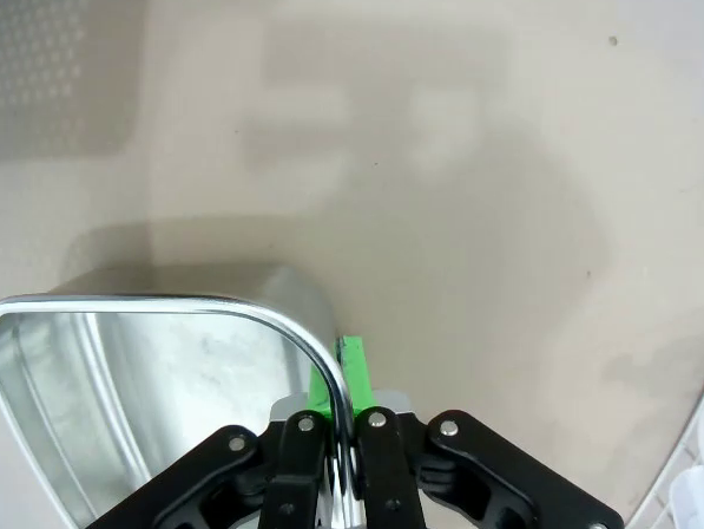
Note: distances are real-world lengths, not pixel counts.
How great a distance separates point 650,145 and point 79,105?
21.7 centimetres

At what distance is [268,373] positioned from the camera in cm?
16.3

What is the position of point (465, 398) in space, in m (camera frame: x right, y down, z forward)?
(0.044, 0.052, 0.158)

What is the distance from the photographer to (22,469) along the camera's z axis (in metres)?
0.198

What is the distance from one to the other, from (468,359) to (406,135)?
0.275 ft

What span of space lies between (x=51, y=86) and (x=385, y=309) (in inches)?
6.38

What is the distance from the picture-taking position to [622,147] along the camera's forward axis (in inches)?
5.06

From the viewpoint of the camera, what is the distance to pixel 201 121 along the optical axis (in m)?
0.136

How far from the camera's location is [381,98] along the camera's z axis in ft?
0.429

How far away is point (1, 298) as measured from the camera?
0.162m

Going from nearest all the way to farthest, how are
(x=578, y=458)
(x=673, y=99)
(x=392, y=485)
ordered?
(x=392, y=485), (x=673, y=99), (x=578, y=458)

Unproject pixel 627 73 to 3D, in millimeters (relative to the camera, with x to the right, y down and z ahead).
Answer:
(99, -69, 121)

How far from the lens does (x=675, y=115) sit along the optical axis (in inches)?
4.84

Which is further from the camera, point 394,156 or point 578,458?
point 578,458

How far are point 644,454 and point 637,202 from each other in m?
0.127

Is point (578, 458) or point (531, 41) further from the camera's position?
point (578, 458)

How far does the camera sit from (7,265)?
15.7 cm

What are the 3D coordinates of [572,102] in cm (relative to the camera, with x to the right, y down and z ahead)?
(7.5, -5.6, 12.6)

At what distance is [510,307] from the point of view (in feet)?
0.482

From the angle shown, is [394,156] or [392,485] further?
[394,156]

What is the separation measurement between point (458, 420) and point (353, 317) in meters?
0.060

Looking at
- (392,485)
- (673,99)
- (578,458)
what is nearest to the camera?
(392,485)

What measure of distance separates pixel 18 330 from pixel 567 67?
22.8 cm
